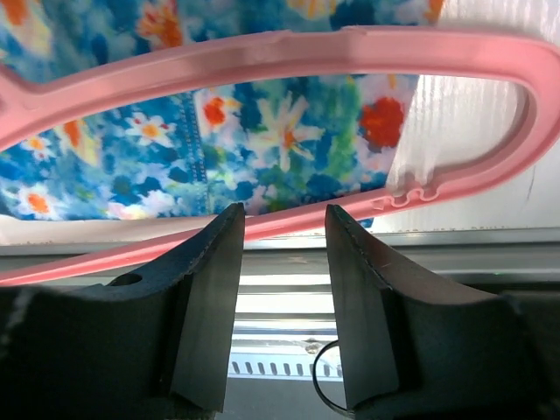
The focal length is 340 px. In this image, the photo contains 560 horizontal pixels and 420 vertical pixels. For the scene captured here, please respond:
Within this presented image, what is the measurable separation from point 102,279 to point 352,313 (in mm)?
206

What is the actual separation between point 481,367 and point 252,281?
203mm

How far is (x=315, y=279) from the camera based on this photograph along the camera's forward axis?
8.91 inches

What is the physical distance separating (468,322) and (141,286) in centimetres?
5.8

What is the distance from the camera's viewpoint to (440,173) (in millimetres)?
178

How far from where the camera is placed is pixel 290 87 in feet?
0.49

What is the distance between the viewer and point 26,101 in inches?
5.66

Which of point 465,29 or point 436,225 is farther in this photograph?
point 436,225

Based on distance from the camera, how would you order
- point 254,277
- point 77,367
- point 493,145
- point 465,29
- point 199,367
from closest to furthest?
point 77,367
point 199,367
point 465,29
point 493,145
point 254,277

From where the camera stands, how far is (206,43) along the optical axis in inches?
5.18

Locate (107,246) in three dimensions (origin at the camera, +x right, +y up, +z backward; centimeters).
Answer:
(-11.7, -2.3, -22.8)

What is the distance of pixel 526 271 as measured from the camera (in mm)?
204

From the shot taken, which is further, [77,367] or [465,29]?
[465,29]

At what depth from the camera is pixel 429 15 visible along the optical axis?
130 mm

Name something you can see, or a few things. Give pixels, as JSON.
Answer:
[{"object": "skirt", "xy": [288, 131]}]

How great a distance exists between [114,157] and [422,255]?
0.19 metres

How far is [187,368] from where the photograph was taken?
0.07 meters

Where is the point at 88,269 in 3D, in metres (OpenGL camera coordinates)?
(-0.126, -0.038, -0.221)
